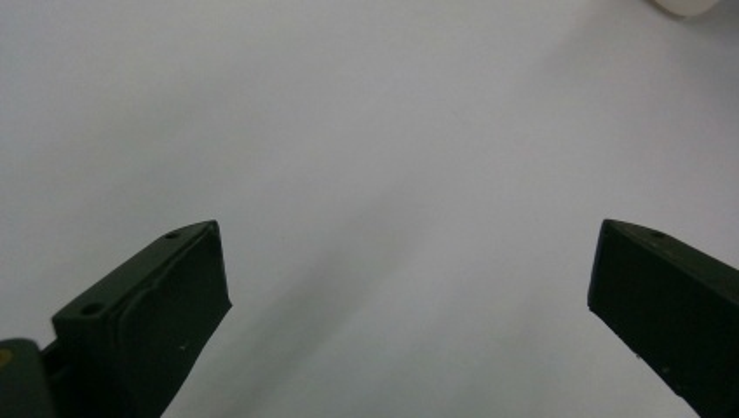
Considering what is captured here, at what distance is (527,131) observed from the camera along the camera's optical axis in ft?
0.69

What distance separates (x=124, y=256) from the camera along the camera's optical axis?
14.2 centimetres

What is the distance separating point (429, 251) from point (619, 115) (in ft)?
0.53

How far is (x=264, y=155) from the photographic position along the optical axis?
17.0 centimetres

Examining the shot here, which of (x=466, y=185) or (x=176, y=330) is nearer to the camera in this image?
(x=176, y=330)

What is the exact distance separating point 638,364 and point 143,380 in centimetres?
19.4

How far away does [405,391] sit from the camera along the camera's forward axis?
0.14 meters

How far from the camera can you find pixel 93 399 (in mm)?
58

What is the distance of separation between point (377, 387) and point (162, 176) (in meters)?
0.12

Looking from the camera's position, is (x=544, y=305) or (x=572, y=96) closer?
(x=544, y=305)

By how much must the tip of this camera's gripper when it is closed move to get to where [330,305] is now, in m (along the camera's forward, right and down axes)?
(0.037, -0.025, 0.031)

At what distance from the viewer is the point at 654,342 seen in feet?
0.26

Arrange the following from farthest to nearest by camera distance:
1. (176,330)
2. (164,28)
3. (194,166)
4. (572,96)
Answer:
(572,96)
(164,28)
(194,166)
(176,330)

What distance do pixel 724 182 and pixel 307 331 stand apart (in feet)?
0.86

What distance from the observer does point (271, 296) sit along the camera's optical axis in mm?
147

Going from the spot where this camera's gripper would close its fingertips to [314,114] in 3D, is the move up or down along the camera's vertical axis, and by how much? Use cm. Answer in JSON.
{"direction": "up", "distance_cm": 5.4}

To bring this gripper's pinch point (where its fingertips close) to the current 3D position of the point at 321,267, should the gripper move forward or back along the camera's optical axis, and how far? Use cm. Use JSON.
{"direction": "forward", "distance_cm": 4.2}

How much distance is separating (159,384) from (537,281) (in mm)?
157

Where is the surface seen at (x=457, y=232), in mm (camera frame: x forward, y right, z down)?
(175, 41, 11)

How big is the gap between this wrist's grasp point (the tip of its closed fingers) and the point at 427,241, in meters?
0.06

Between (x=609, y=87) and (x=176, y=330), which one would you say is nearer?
(x=176, y=330)

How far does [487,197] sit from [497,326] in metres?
0.06

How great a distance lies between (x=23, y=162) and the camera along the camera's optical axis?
5.81 inches

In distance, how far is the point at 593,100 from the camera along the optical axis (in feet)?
0.76

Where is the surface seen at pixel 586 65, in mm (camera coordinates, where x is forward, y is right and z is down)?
(243, 140, -93)

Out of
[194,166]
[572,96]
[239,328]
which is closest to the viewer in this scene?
[239,328]

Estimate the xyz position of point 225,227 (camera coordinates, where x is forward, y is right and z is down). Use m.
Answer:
(0.154, -0.059, 0.007)
